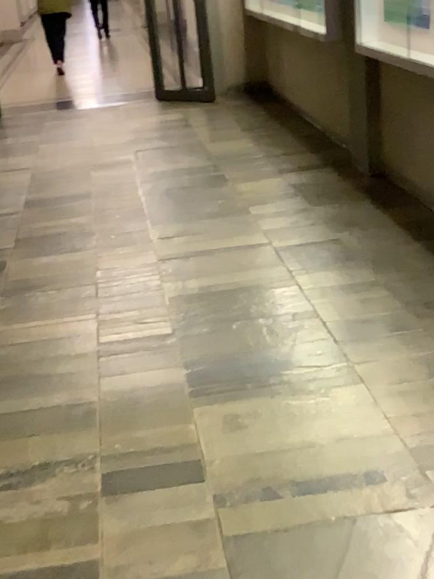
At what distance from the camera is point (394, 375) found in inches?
132

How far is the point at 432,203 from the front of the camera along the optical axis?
500 cm

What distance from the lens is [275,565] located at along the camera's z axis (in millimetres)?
2364

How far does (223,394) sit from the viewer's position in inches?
131

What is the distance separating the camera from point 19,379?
11.9 feet

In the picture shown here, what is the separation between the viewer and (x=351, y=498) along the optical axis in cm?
262

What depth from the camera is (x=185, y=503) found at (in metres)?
2.68

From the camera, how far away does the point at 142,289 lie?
14.7 ft

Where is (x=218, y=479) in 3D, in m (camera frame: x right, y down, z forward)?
(0.00, 0.53, 2.79)

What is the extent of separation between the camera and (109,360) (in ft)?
12.2
